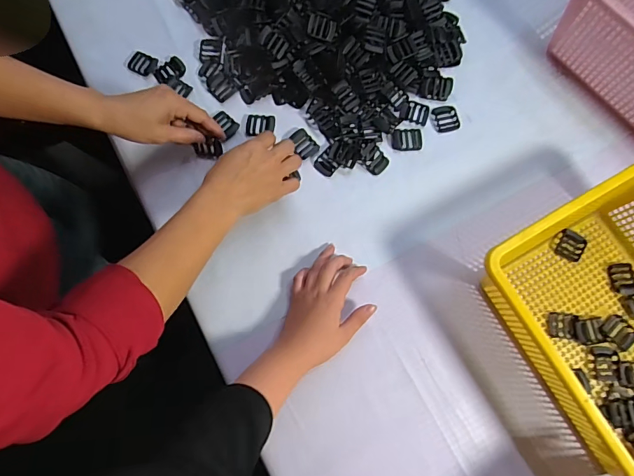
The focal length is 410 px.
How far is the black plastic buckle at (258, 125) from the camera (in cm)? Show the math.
Opposite edges: (245, 125), (275, 125)
True size ~ 3.9 cm
Size in pixels = 275 - 245 = 30 px
Depth = focal length * true size / size in pixels = 410 * 3.9 / 30 = 53.3 cm
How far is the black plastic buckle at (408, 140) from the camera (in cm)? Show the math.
Opposite edges: (390, 140), (422, 140)
True size ~ 4.2 cm
Size in pixels = 422 - 390 = 32 px
Depth = focal length * true size / size in pixels = 410 * 4.2 / 32 = 53.8 cm
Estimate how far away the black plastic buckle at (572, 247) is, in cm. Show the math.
Opposite edges: (555, 237), (584, 251)
True size ~ 4.0 cm
Size in pixels = sqrt((584 - 555)**2 + (251 - 237)**2) = 32 px
Depth = focal length * true size / size in pixels = 410 * 4.0 / 32 = 51.2 cm
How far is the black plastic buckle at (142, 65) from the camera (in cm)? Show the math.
Opposite edges: (129, 58), (155, 70)
True size ~ 3.9 cm
Size in pixels = sqrt((155 - 129)**2 + (70 - 58)**2) = 29 px
Depth = focal length * true size / size in pixels = 410 * 3.9 / 29 = 55.1 cm
